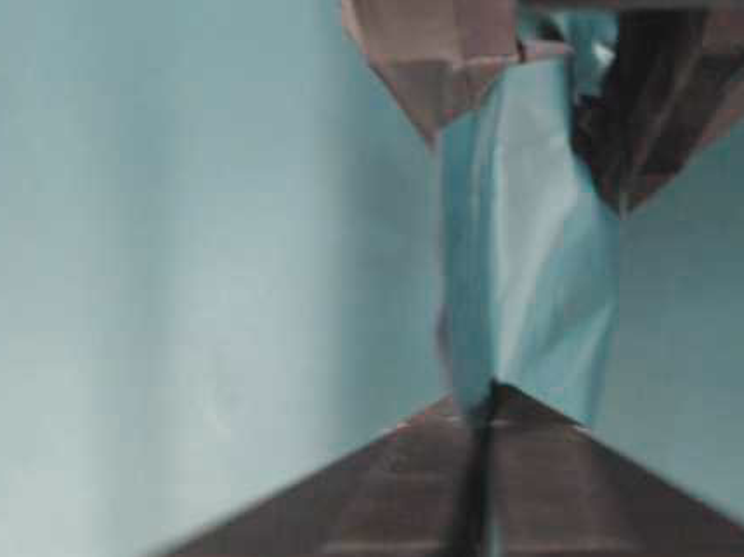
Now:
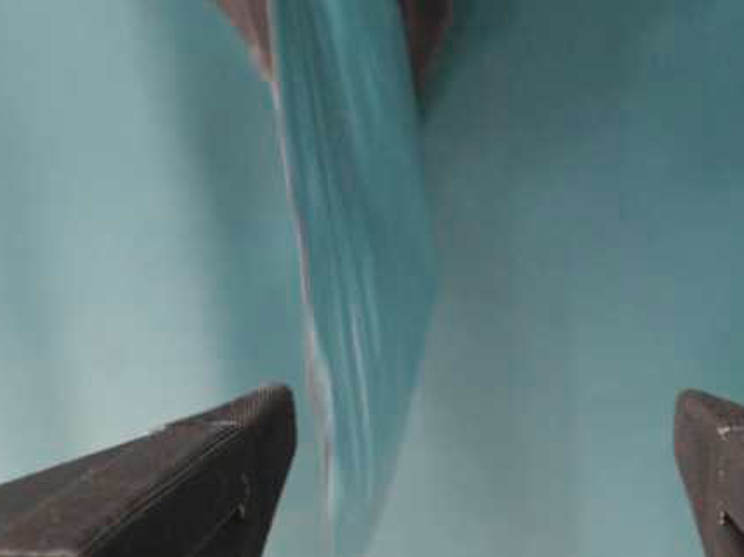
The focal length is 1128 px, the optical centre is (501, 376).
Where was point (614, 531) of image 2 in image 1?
out of view
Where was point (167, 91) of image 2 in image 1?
[327, 162]
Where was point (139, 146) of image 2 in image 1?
[285, 212]
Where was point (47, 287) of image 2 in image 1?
[161, 330]
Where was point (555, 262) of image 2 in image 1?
[696, 408]
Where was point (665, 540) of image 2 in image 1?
out of view
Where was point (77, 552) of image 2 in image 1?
on the gripper
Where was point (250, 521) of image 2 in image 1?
on the gripper
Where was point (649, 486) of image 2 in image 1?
out of view
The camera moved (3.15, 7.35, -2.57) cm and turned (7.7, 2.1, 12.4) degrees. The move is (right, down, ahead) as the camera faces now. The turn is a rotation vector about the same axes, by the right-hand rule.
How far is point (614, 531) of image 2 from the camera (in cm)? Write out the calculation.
In image 1: out of view, so can't triangulate
Depth by eye: about 36.5 cm
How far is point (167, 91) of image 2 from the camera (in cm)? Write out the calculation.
In image 1: (327, 162)
Lens distortion: small
Without the rotation = (327, 162) rotated by (-7.7, -2.1, -12.4) degrees = (262, 360)
Parallax in y = 360 - 91 = 269 px
Pixels from centre = 360 - 376 = -16 px
Depth = (focal length * move down - pixels from centre * move ahead) / parallax = (1128 * 7.35 - (-16) * (-2.57)) / 269 = (8290.8 - 41.12) / 269 = 8249.68 / 269 = 30.7 cm
